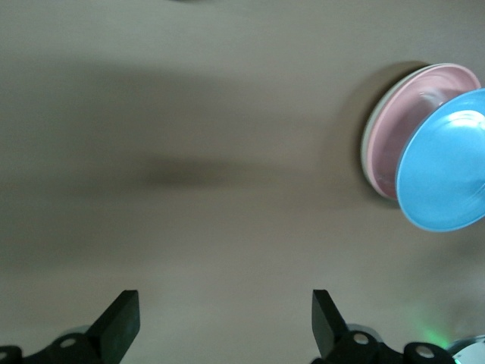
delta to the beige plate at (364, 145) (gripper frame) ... 176 millimeters right; 96 millimeters up; 250 millimeters forward
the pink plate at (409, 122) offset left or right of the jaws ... 235 millimeters right
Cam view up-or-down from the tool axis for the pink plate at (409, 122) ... Up
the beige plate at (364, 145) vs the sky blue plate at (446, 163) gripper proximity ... The beige plate
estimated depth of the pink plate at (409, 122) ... 398 millimeters
